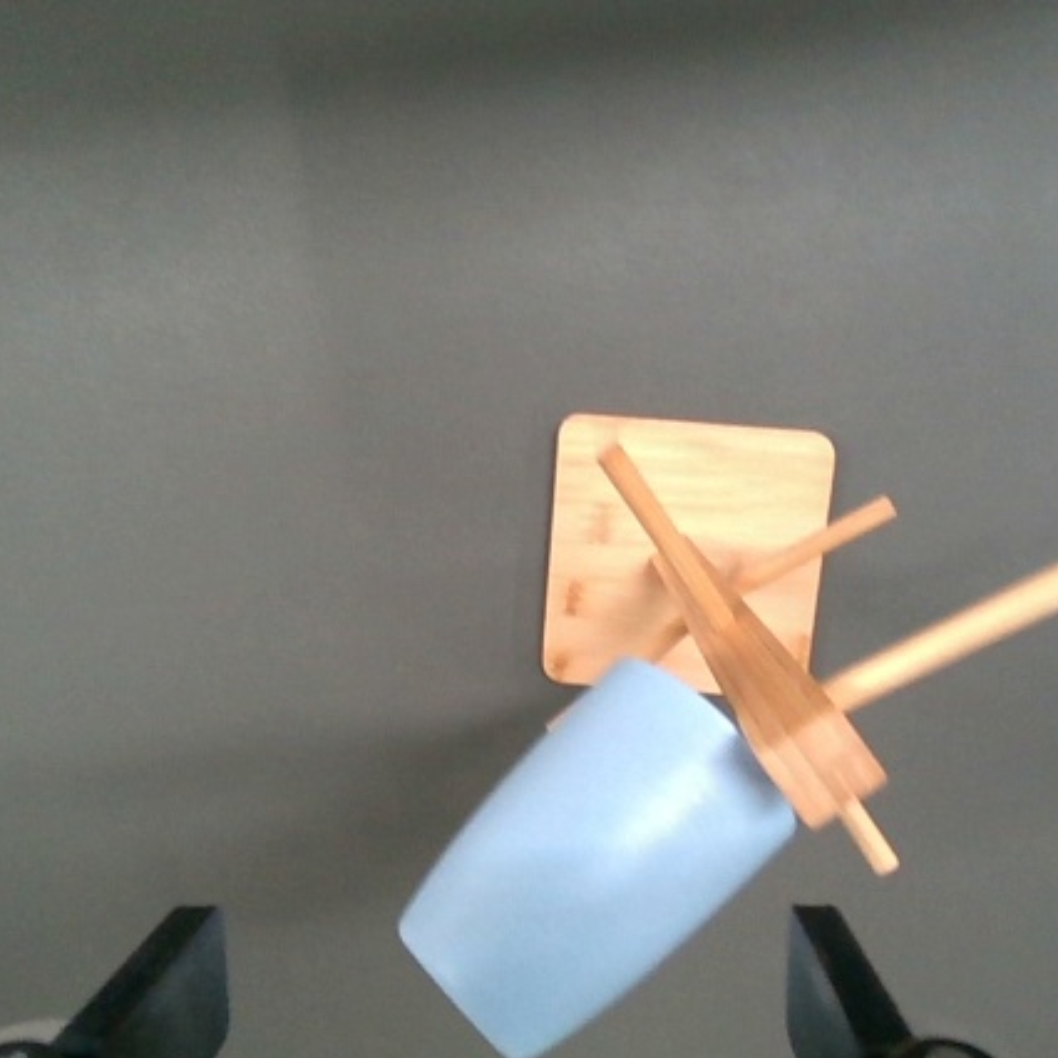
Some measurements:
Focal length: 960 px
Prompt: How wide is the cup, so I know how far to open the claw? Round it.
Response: 7 cm.

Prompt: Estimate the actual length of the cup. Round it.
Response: 11 cm.

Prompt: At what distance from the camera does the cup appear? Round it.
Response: 26 cm.

